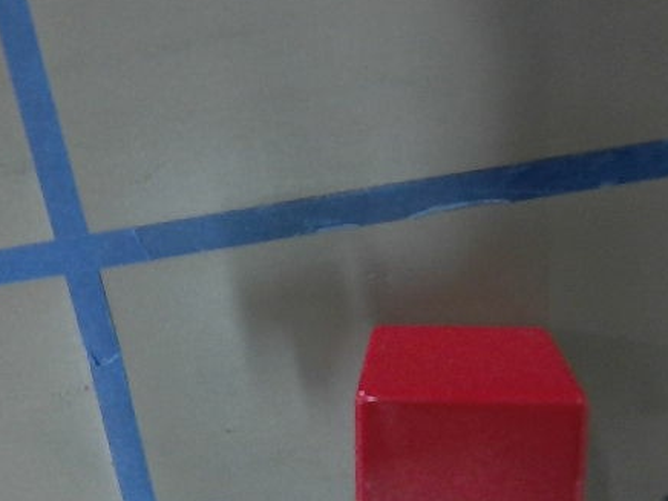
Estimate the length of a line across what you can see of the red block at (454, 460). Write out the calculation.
True size: about 4.7 cm
Opposite edges: (357, 457), (582, 464)
Size in the image = sqrt((582 - 357)^2 + (464 - 457)^2) = 225 px
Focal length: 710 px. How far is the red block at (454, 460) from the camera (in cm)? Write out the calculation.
Distance = focal length * true size / size in the image = 710 * 4.7 / 225 = 14.8 cm
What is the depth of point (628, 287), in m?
0.19
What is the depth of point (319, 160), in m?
0.19
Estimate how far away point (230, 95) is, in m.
0.19
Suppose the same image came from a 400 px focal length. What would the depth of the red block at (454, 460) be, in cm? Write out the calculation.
Distance = focal length * true size / size in the image = 400 * 4.7 / 225 = 8.4 cm
